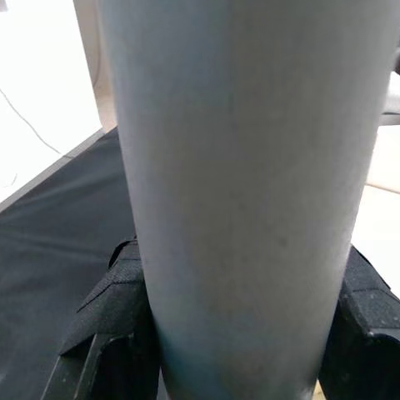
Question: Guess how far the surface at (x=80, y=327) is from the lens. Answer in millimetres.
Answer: 62 mm, roughly.

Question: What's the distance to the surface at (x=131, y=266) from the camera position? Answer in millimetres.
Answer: Around 72 mm.

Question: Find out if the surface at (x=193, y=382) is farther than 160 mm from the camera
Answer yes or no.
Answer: no

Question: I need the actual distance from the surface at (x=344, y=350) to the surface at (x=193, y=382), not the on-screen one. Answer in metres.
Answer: 0.029 m or so.

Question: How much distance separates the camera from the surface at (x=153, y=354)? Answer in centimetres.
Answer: Roughly 6.7 cm.

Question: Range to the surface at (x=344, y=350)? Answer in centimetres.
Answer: About 6.2 cm from the camera.

